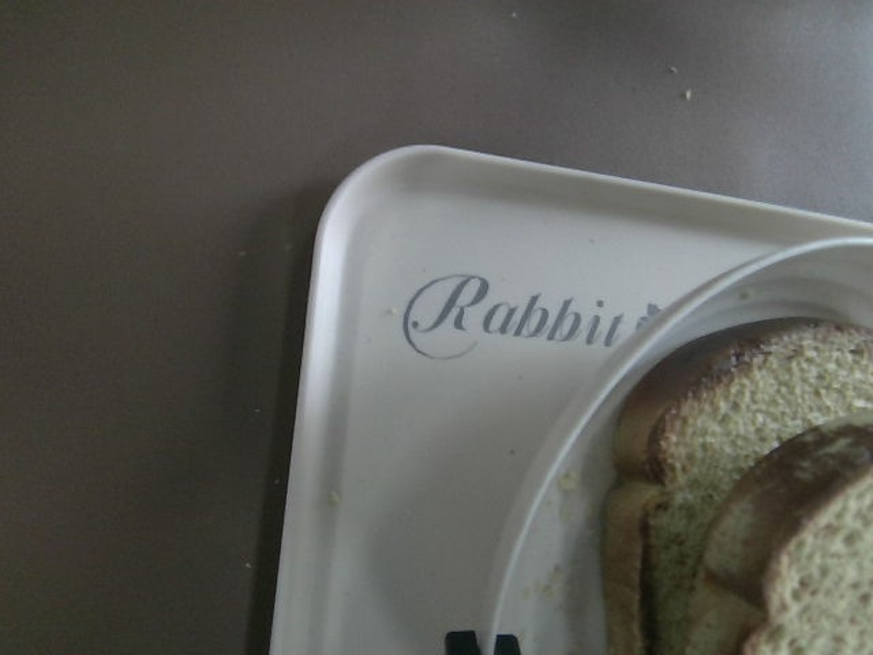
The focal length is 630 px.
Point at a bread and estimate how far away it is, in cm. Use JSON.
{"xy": [753, 385], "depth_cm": 16.2}
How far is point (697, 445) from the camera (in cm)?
15.8
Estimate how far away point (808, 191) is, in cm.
24.3
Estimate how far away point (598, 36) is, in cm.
22.7
